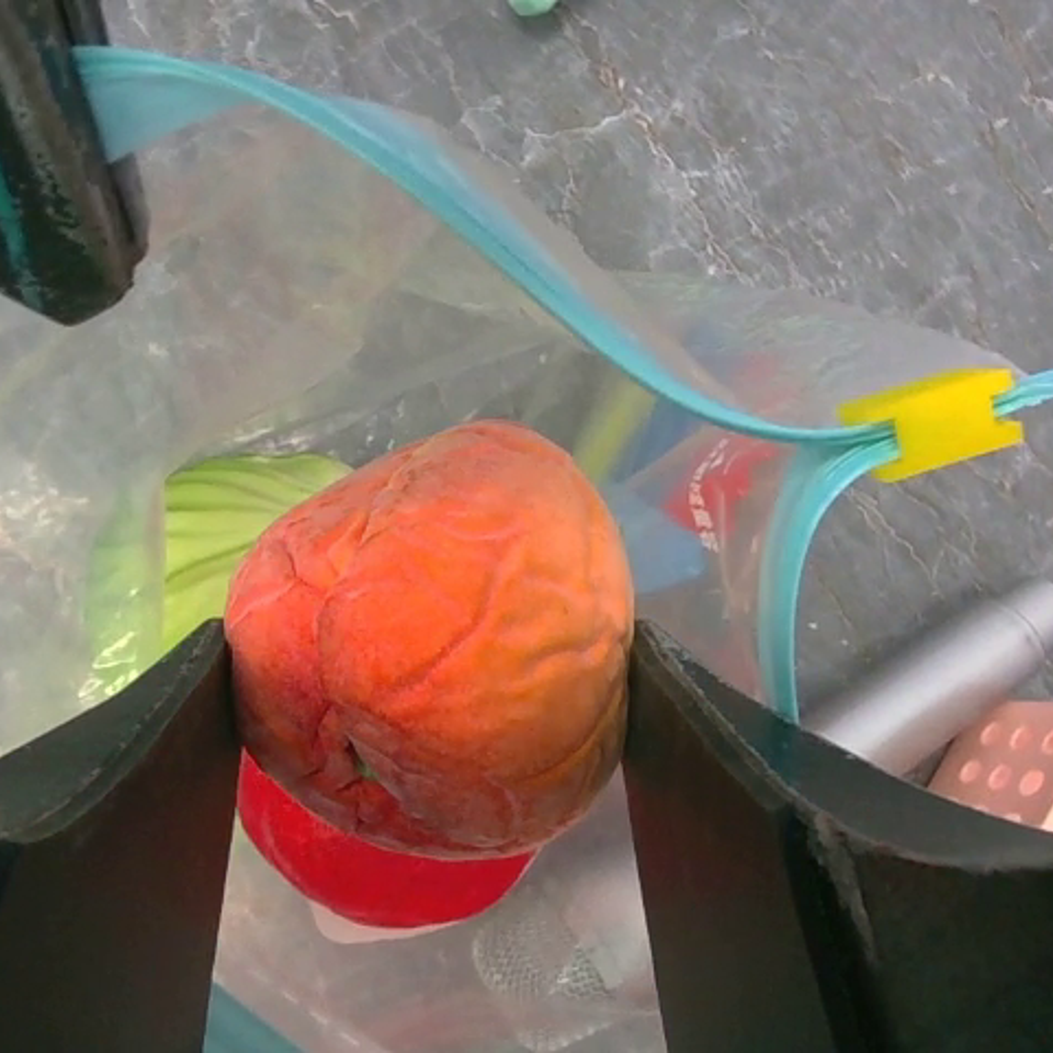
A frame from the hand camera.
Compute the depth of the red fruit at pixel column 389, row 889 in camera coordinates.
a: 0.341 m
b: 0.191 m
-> b
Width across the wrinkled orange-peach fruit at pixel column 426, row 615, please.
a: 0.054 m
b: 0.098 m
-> a
